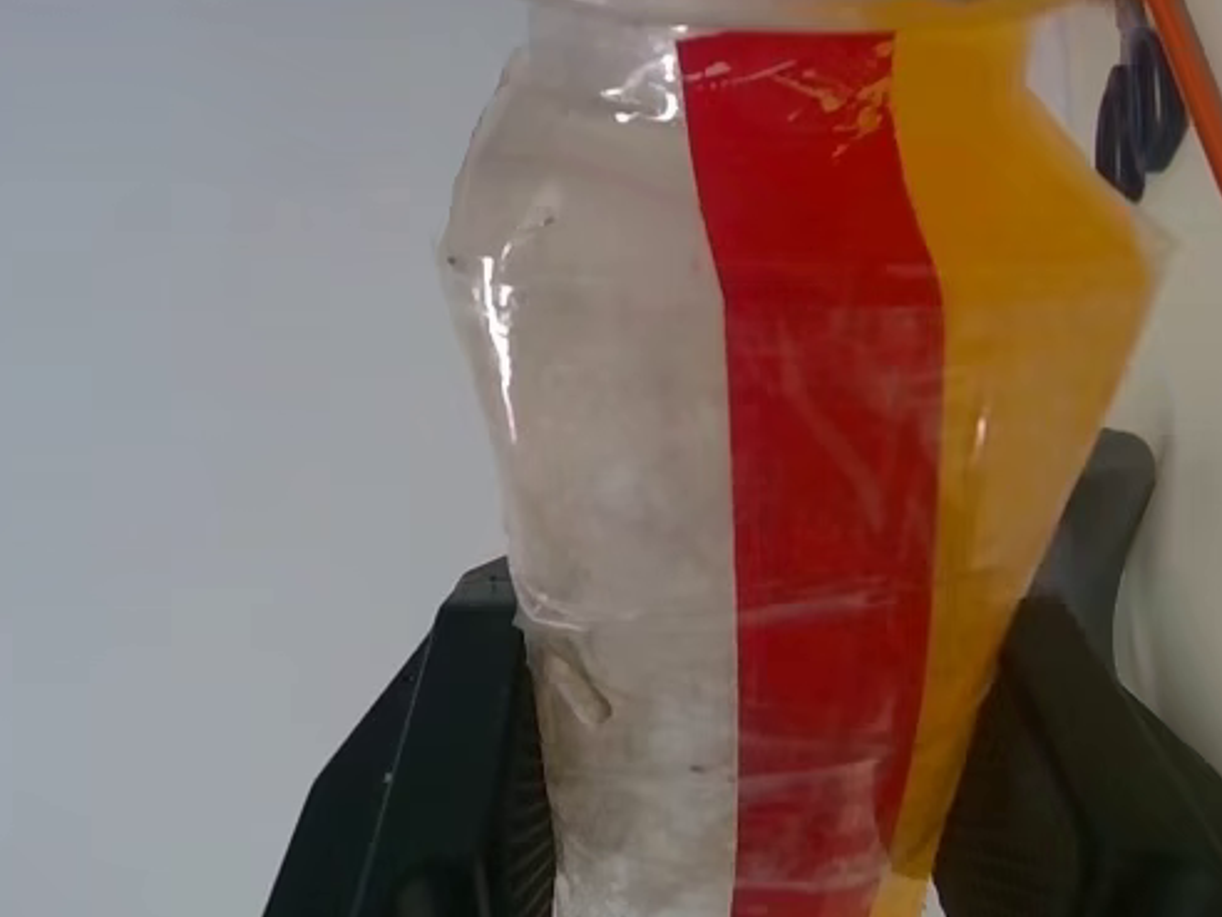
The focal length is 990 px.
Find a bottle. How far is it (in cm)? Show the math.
Pixel: (716, 515)
Edge pixels: (502, 484), (1069, 484)
Apparent size = 1069 - 502 = 567 px
Physical size: about 3.9 cm
Depth = focal length * physical size / apparent size = 990 * 3.9 / 567 = 6.8 cm
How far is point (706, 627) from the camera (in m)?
0.066
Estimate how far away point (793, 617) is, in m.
0.065
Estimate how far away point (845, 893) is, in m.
0.079
